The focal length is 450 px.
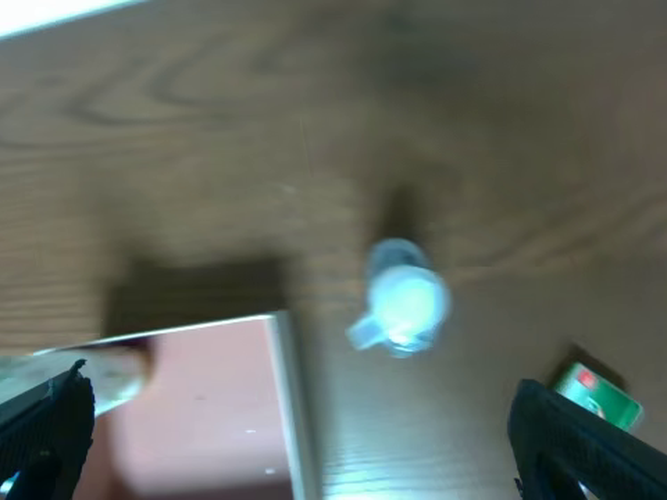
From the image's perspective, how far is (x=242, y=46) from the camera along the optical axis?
1.433 feet

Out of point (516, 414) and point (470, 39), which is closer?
point (516, 414)

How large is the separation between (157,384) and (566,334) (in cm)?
36.5

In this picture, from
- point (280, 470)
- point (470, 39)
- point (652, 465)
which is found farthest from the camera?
point (470, 39)

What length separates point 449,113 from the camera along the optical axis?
42.1cm

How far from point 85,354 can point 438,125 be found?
361 mm

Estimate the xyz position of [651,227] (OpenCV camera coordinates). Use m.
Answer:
(0.268, -0.020, 0.403)

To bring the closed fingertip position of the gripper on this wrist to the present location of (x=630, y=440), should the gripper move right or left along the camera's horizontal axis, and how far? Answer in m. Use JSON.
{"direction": "right", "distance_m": 0.055}

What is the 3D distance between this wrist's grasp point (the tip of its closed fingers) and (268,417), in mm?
334

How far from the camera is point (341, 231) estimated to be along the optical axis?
1.366 ft

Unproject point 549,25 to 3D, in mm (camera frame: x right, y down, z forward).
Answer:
(195, -204, 423)

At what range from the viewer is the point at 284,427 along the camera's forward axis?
40.2 centimetres

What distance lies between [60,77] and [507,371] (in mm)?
520

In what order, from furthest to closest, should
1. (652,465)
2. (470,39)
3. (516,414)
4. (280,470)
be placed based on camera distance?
(470,39), (280,470), (516,414), (652,465)

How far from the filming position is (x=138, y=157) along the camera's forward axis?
0.432 metres

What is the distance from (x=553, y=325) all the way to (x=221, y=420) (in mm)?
303

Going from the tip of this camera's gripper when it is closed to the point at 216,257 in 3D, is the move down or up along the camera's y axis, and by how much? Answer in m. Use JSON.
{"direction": "up", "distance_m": 0.027}

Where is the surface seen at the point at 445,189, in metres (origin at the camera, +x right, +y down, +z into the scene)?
(0.100, -0.054, 0.415)

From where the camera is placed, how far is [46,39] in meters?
0.448

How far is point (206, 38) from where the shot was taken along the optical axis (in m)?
0.439

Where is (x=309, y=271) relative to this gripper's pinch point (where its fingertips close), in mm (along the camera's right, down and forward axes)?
(-15, -15, 319)

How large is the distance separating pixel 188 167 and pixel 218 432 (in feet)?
0.824

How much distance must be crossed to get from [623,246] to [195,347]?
38.7 centimetres

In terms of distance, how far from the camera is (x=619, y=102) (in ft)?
1.359

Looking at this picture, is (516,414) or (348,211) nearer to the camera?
(516,414)

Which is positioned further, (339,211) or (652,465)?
(339,211)

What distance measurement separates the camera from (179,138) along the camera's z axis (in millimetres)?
432
